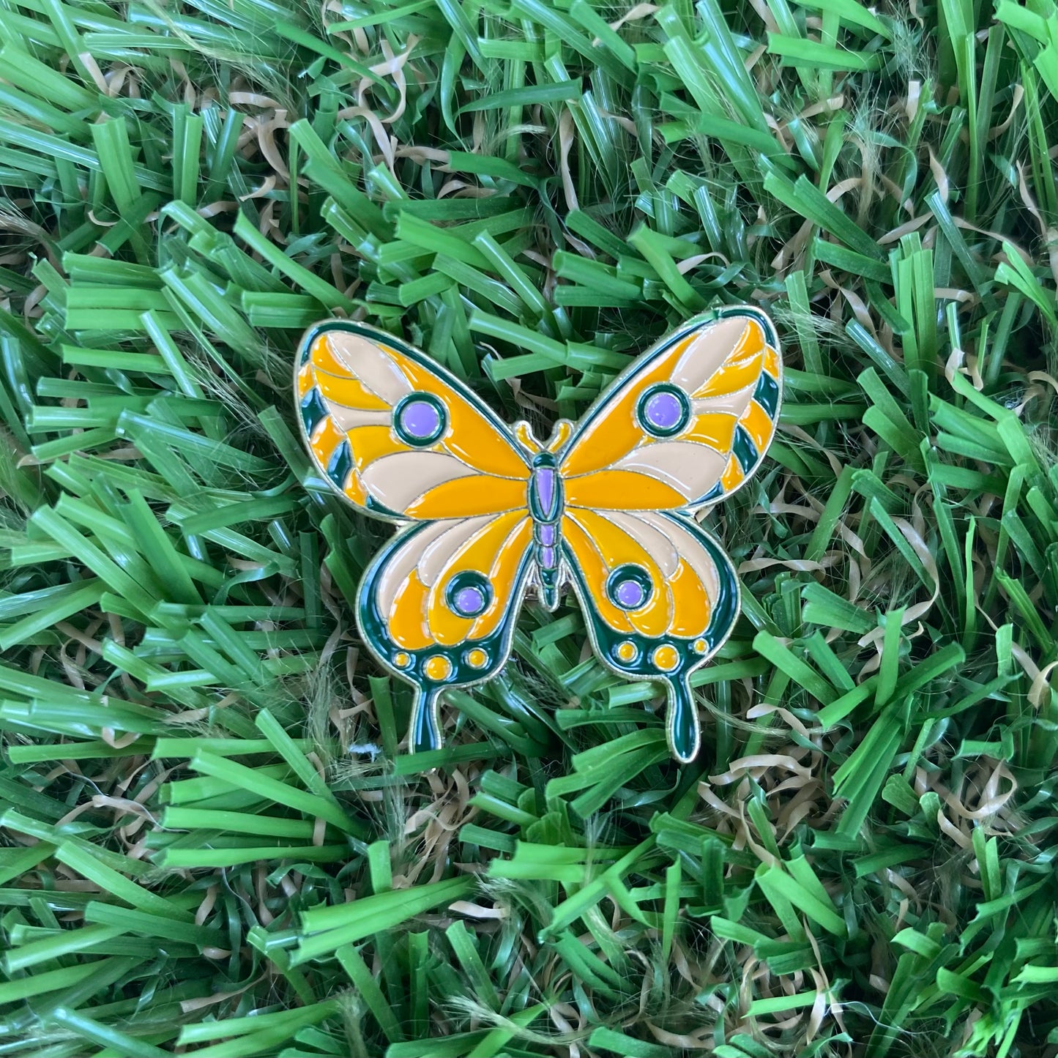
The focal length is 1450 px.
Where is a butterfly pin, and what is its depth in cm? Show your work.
Position in the image: (545, 504)
Opposite edges: (354, 504), (744, 484)
Size in the image = √((744 − 354)² + (504 − 484)²) = 391 px
True size ≈ 3.2 cm
Distance from the camera = focal length × true size / size in the image = 1450 × 3.2 / 391 = 11.9 cm
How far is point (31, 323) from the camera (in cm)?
12.4
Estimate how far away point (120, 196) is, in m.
0.121
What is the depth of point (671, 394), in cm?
11.9
